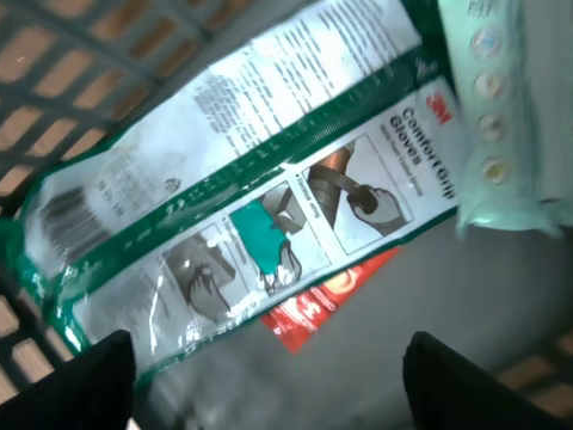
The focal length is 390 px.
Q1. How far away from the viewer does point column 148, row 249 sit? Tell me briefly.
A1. From the viewpoint of this photo, point column 148, row 249 is 8.3 inches away.

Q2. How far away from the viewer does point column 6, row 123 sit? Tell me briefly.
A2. From the viewpoint of this photo, point column 6, row 123 is 6.5 inches away.

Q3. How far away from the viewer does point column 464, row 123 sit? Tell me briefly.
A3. From the viewpoint of this photo, point column 464, row 123 is 7.2 inches away.

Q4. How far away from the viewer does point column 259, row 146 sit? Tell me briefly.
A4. From the viewpoint of this photo, point column 259, row 146 is 7.8 inches away.

